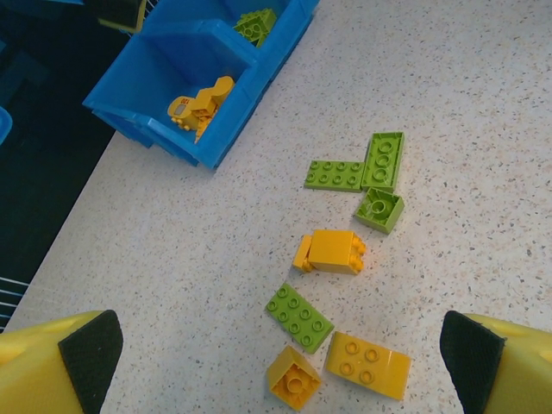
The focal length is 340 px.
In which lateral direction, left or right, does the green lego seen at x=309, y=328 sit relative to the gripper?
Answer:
Right
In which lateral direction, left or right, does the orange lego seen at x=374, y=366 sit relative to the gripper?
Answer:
Right
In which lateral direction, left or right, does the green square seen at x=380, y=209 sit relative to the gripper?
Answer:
Right
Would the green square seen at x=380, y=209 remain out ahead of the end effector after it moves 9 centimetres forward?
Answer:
Yes
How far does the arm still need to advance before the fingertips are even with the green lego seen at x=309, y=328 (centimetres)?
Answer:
15.0 centimetres
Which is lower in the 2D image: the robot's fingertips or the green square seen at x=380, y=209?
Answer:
The robot's fingertips
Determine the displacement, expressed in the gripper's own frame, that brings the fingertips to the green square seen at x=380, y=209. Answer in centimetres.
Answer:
Right by 9.3 centimetres / down by 7.3 centimetres / forward by 21.4 centimetres
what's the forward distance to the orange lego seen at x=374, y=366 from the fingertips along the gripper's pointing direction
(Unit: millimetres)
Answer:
103 millimetres
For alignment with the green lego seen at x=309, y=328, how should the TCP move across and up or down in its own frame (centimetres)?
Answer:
Right by 2.6 centimetres / down by 16.0 centimetres
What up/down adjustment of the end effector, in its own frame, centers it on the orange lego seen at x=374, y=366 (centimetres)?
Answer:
Down by 15.0 centimetres
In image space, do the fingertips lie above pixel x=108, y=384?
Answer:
Yes
